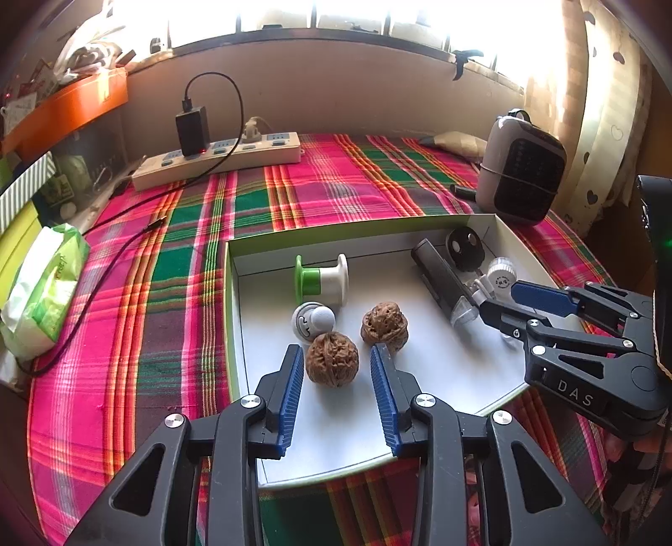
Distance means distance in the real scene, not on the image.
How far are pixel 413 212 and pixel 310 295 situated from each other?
0.547 ft

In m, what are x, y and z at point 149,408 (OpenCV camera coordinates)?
(-0.113, 0.075, 0.114)

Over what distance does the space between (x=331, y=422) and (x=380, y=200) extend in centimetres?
22.4

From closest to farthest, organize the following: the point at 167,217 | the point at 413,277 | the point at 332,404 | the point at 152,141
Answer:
the point at 332,404 < the point at 413,277 < the point at 167,217 < the point at 152,141

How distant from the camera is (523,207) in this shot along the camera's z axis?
0.806ft

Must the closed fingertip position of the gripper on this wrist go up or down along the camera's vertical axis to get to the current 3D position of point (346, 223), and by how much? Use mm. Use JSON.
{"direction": "up", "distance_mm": 78}

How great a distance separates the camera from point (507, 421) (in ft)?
0.199

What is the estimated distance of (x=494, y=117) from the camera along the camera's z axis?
1.440 ft

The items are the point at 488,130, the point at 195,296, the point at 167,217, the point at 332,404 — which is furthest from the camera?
the point at 488,130

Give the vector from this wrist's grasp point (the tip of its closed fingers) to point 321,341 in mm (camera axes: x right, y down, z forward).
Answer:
(-7, -6, 1)

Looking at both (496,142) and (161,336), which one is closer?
(161,336)

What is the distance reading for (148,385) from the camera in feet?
0.404

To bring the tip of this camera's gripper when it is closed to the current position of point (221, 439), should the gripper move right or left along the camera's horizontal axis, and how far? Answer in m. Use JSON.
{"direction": "left", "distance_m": 0.032}

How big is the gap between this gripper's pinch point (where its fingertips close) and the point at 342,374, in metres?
0.013

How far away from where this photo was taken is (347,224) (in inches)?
6.97

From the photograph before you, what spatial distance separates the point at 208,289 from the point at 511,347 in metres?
0.231

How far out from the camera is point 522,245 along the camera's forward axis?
186 millimetres

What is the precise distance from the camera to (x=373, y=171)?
0.320 meters

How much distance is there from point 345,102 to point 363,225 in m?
0.380

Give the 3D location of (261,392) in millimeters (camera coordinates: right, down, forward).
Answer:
(-27, 38, 85)

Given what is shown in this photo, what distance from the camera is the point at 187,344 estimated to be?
146 mm

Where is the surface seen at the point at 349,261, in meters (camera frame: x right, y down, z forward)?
(0.011, -0.019, 0.199)

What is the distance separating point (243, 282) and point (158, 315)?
0.071 metres

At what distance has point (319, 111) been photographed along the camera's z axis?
0.410 metres

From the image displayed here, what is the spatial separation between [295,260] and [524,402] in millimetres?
197

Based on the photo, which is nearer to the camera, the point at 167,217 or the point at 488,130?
the point at 167,217
